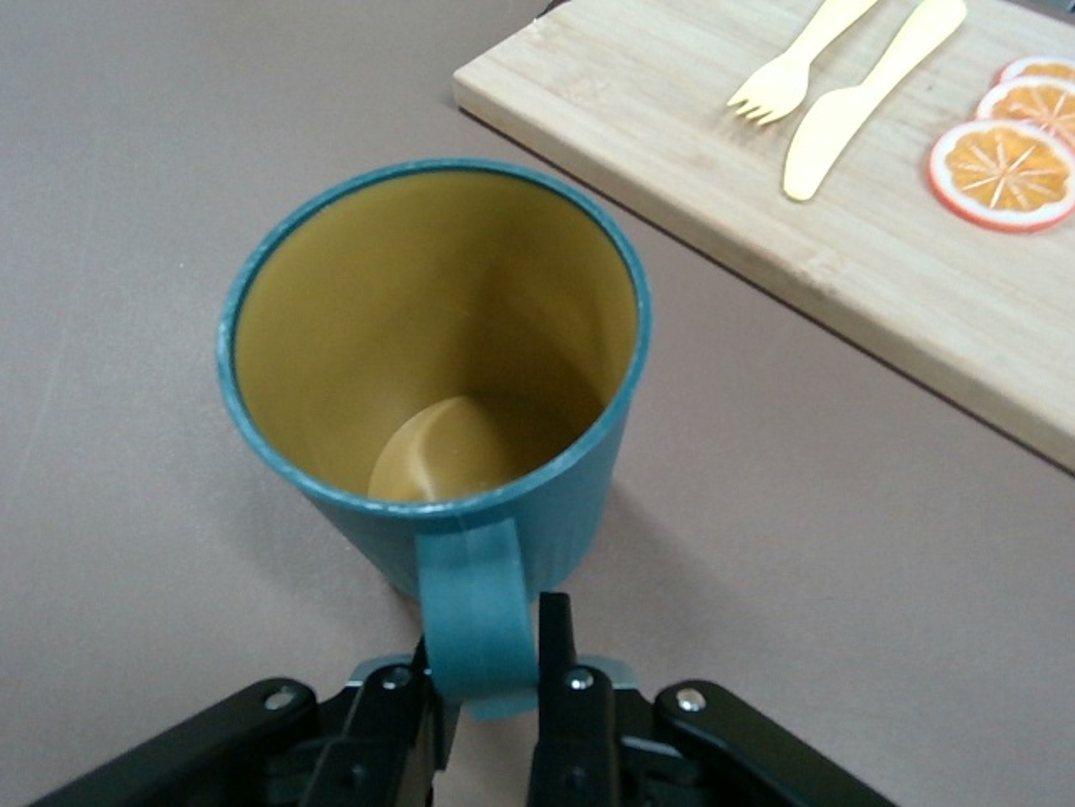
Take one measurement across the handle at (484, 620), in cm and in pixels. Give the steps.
Actual size ≈ 1.7 cm
Endpoints: (425, 629), (528, 614)
Apparent size = sqrt((528 - 425)^2 + (629 - 614)^2) = 104 px
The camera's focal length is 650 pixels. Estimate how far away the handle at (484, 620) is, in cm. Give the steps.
Distance = focal length * actual size / apparent size = 650 * 1.7 / 104 = 10.6 cm
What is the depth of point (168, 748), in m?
0.10
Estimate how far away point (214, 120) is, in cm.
30.6
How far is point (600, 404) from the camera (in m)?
0.18
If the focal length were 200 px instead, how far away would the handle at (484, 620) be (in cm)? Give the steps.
Distance = focal length * actual size / apparent size = 200 * 1.7 / 104 = 3.3 cm
